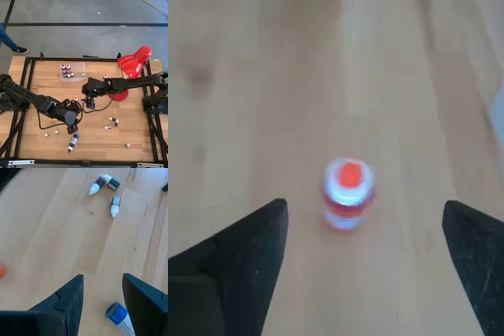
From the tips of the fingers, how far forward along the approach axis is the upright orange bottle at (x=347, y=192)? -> 7.1 cm
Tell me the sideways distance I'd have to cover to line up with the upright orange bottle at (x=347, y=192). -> 0.6 cm to the left
